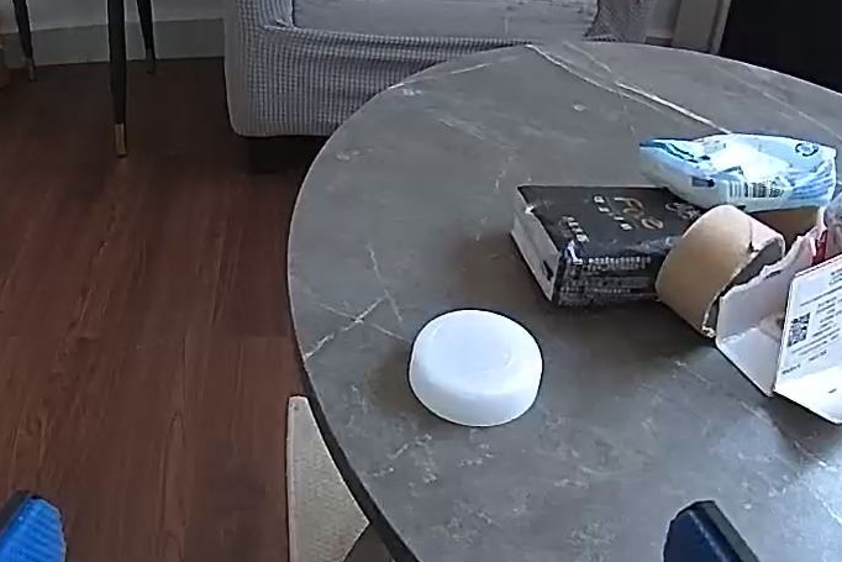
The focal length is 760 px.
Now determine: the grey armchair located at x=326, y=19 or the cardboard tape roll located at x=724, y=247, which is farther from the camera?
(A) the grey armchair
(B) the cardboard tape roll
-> A
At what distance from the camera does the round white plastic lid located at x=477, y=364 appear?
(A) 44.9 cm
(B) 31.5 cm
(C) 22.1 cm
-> C
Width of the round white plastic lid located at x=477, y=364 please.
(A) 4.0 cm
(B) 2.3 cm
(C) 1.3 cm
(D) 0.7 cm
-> A
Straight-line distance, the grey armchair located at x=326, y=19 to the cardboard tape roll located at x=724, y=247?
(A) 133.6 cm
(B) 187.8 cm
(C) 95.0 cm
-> C
